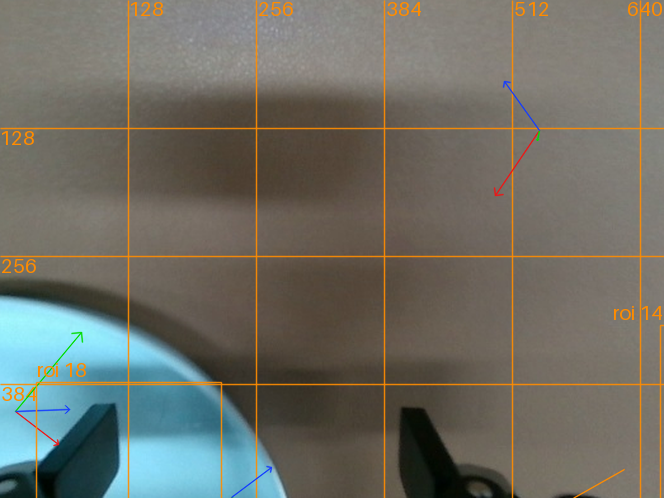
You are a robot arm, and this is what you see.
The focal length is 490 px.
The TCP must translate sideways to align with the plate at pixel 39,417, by 7.5 centimetres left.
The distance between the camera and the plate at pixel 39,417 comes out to 16.3 centimetres.
